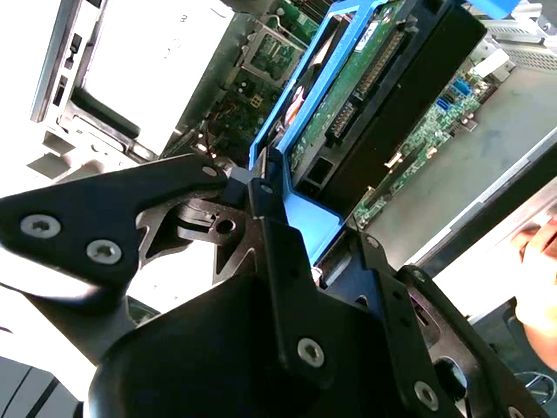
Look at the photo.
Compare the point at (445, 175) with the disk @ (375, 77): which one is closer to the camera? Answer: disk @ (375, 77)
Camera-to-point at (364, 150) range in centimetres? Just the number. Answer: 12.6
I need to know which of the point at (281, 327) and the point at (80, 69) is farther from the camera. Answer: point at (80, 69)
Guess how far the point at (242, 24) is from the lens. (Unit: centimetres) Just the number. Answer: 28.6
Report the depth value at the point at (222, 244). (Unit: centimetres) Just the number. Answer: 11.3
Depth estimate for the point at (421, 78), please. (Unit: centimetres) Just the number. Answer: 11.4
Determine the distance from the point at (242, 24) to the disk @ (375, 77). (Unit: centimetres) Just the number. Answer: 20.9
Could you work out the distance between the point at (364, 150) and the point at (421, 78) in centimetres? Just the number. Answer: 3.0
